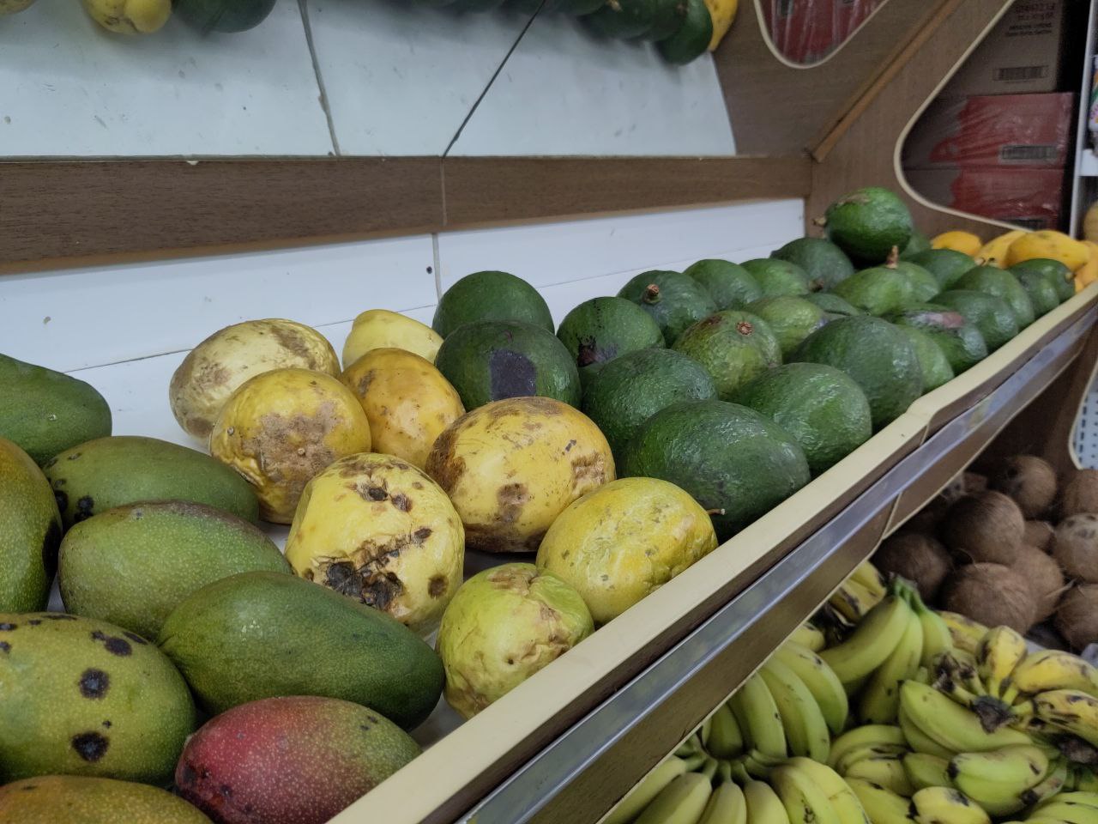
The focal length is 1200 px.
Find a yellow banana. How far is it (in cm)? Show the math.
Location: (952, 722)
Endpoints: (901, 697), (1028, 742)
Size in pixels = √((1028 − 901)² + (742 − 697)²) = 135 px
Actual size ≈ 11.8 cm
Depth = focal length × actual size / size in pixels = 1200 × 11.8 / 135 = 104.9 cm
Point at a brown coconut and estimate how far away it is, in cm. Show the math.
Location: (991, 596)
Endpoints: (945, 583), (1035, 610)
Size in pixels = √((1035 − 945)² + (610 − 583)²) = 94 px
Actual size ≈ 10.2 cm
Depth = focal length × actual size / size in pixels = 1200 × 10.2 / 94 = 130.2 cm
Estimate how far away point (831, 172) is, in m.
1.588
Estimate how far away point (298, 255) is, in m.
0.937
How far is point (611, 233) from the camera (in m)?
1.217
